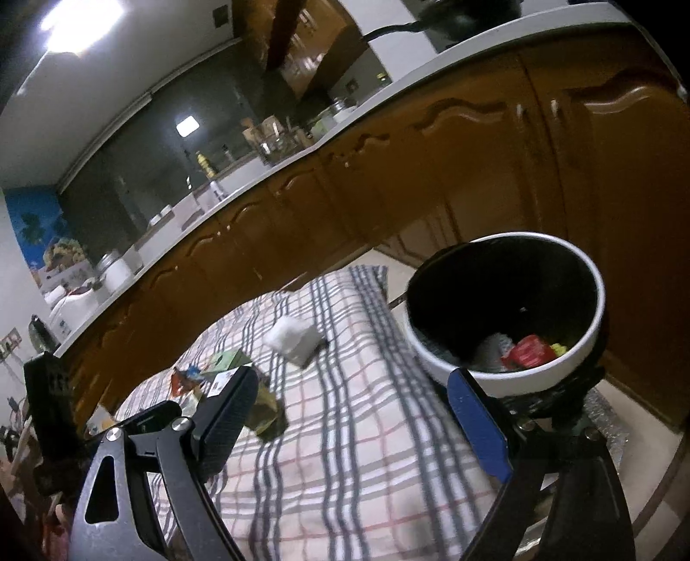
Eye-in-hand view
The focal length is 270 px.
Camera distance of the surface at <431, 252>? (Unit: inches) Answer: 39.4 in.
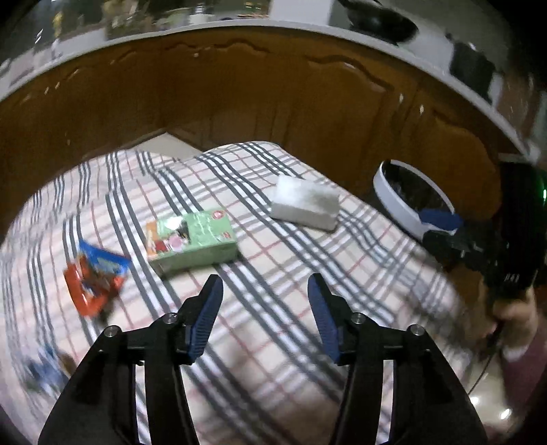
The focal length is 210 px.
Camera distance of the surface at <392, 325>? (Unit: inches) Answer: 6.8 in.
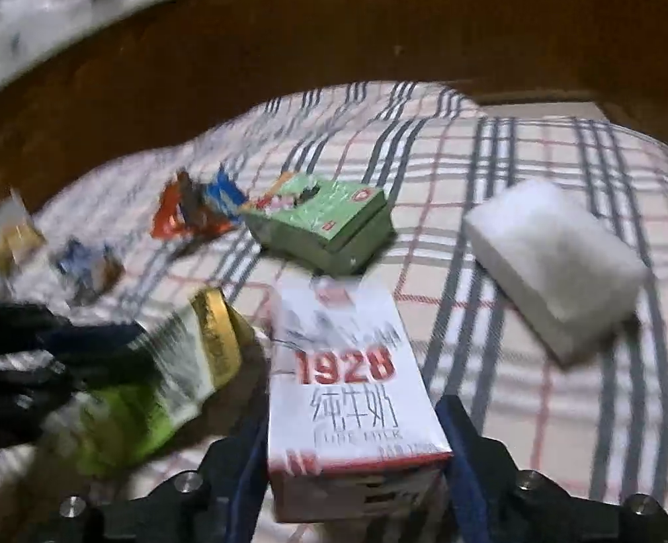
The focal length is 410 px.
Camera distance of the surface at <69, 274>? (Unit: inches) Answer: 11.6 in.
